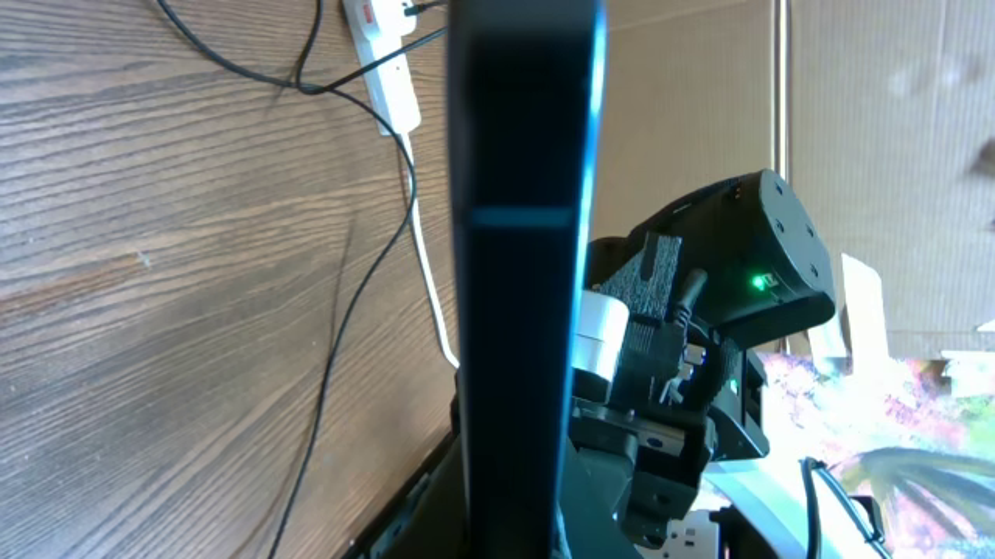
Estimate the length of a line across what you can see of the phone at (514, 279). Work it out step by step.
Physical size ≈ 1.2 cm
Endpoints: (456, 279), (580, 279)
Apparent size = 580 - 456 = 124 px
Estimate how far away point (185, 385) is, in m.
0.384
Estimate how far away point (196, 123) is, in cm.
39.5
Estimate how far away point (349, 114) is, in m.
0.548
